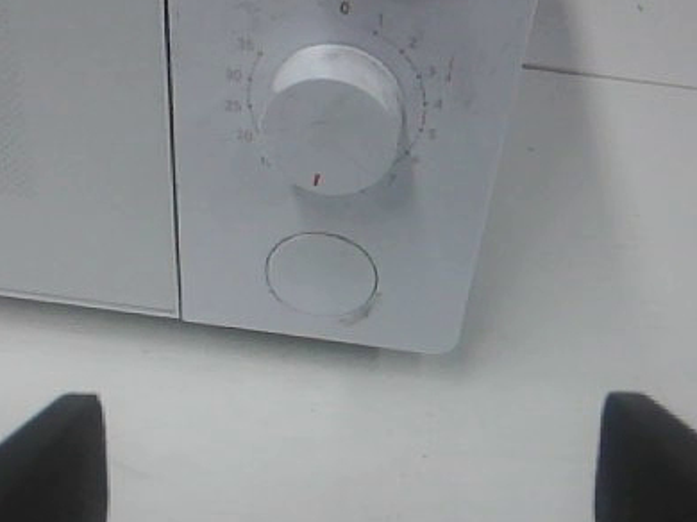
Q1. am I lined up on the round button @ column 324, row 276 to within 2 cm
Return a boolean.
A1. false

